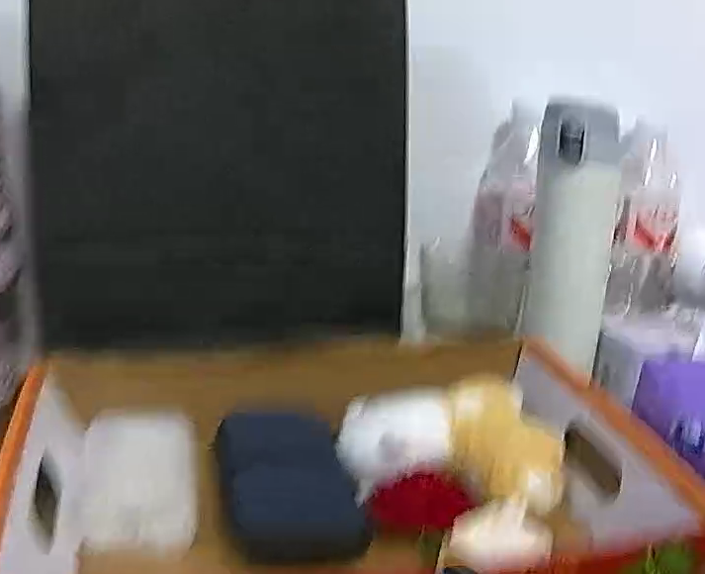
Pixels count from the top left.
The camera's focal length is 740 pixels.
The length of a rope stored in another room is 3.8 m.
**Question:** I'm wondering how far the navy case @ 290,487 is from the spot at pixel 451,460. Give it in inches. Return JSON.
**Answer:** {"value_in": 3.8}

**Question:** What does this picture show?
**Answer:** It shows a blurry view of an open box of assorted items, with a black panel, a flask and plastic bottles behind it.

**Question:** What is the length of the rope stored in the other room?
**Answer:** 3.8 m

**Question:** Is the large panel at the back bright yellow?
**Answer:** No, the large panel is black.

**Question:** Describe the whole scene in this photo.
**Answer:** An open cardboard box with orange edges holds a white item, a dark navy item, and some soft-looking white, yellow and red things. Behind it stand a large black panel, a pale flask with a grey lid, and clear plastic bottles against a white wall. The picture is rather blurry.

